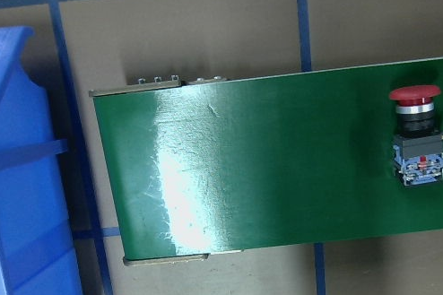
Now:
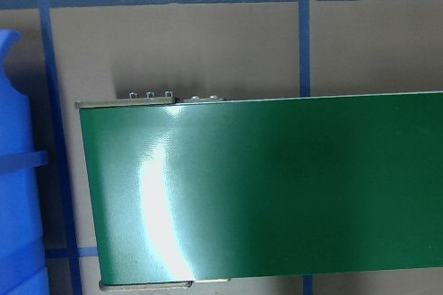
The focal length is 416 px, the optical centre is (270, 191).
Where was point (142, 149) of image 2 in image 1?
[154, 131]
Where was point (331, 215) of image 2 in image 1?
[336, 185]
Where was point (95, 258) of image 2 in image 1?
[118, 237]
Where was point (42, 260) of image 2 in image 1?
[70, 241]
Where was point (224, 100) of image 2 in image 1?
[228, 80]
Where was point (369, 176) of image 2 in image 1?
[371, 145]
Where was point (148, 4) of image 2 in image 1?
out of view
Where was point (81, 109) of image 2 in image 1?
[94, 97]
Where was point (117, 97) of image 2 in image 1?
[128, 83]
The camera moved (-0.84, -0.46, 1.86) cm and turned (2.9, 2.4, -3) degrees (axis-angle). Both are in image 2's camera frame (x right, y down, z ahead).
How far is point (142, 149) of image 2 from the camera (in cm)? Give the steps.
Same point in image 1: (154, 131)
Lens distortion: small
Without the rotation = (154, 131) rotated by (-2.9, -2.4, 3) degrees = (139, 145)
Shift in y = 145 - 149 = -4 px, too small to triangulate
Estimated depth ~ 33.9 cm
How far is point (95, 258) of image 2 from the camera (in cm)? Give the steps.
Same point in image 1: (118, 237)
Lens distortion: small
Without the rotation = (118, 237) rotated by (-2.9, -2.4, 3) degrees = (94, 251)
Shift in y = 251 - 258 = -7 px, too small to triangulate
Estimated depth ~ 42.6 cm
